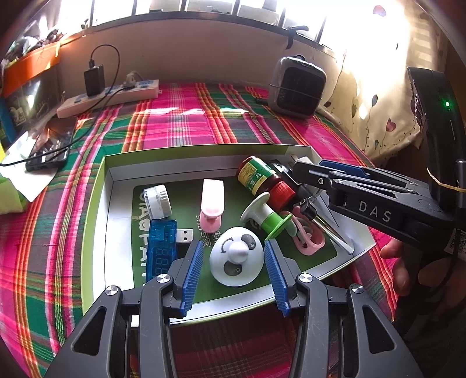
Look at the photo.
If the red-capped bottle located at 259,180 were pulled directly toward the power strip, would it move to the left or right in the image?
A: left B: right
-> A
Suppose the lens faces north horizontally: is the power strip more to the west or east of the image centre?
A: east B: west
-> B
In a photo editor, should I drag the whole blue USB meter left or right to bring it horizontally closer to the white panda dome?
A: right B: left
-> A
In the camera image, the whole blue USB meter is present on which side of the red-capped bottle located at 259,180: right or left?
A: left B: right
-> A
Making a collage where they overlap and the real depth order is kept, which of the power strip or the whole blue USB meter goes in front?
A: the whole blue USB meter B: the power strip
-> A
Suppose the white panda dome and the red-capped bottle located at 259,180 were aligned directly in front of the lens, one behind the other. Which would be hidden, the red-capped bottle located at 259,180 or the white panda dome?
A: the white panda dome B: the red-capped bottle
-> B
